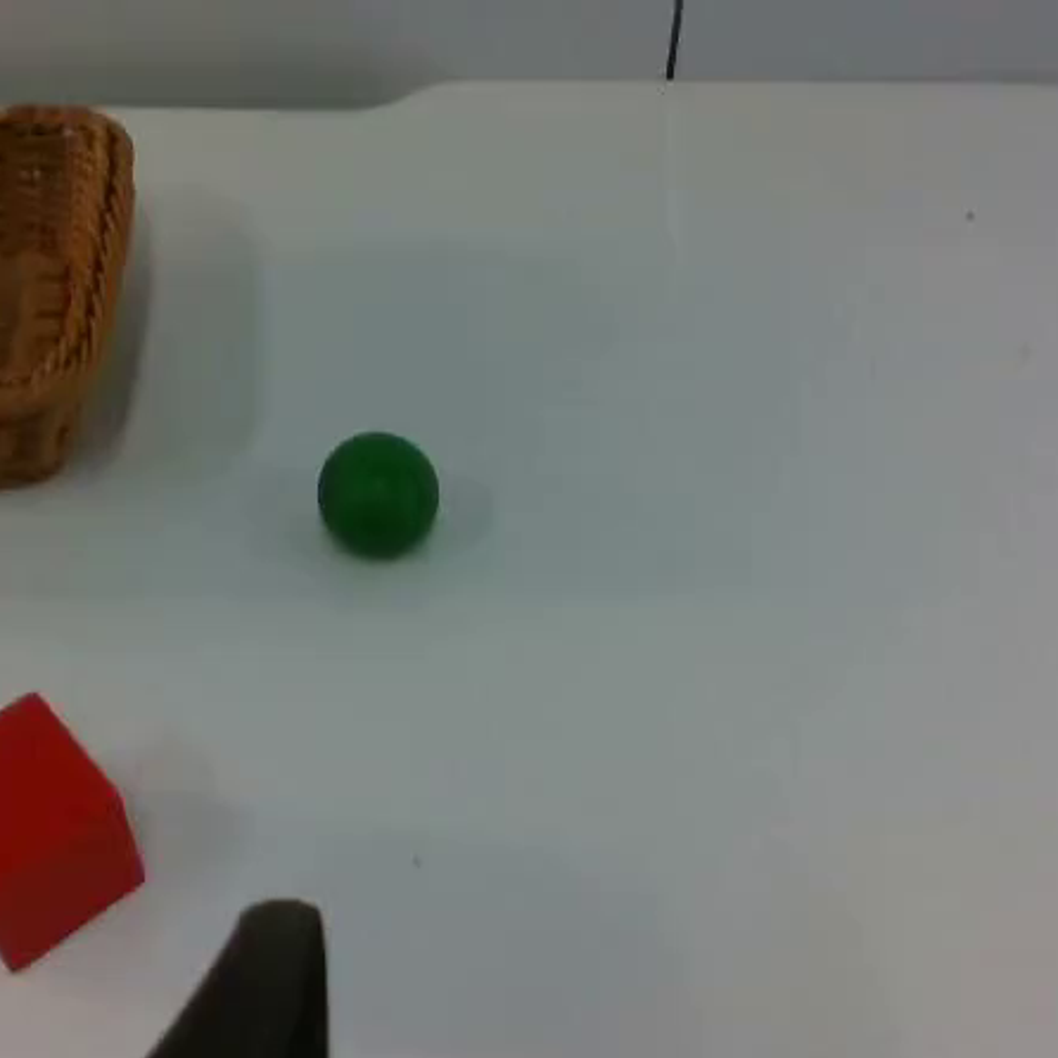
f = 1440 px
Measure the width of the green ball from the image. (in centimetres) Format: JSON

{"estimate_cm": 4.3}

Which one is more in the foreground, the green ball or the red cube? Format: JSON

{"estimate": "red cube"}

